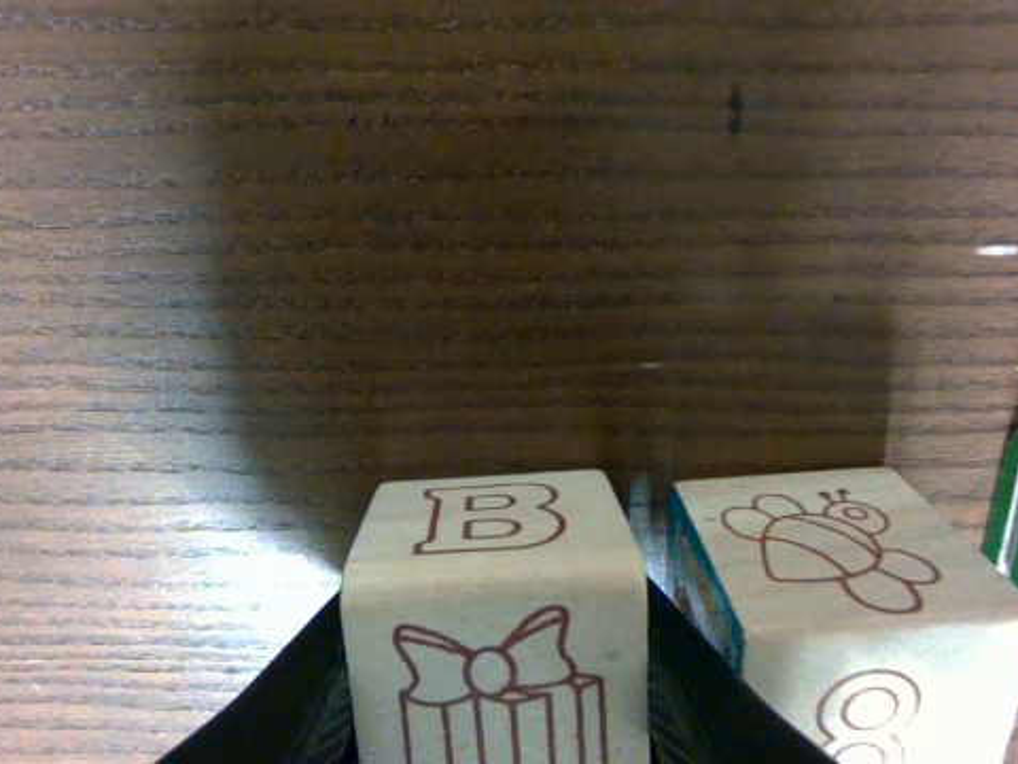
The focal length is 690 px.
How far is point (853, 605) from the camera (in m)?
0.071
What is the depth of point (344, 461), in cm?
9.3
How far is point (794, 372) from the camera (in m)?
0.089
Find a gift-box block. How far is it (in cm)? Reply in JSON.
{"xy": [497, 614], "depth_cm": 7.1}
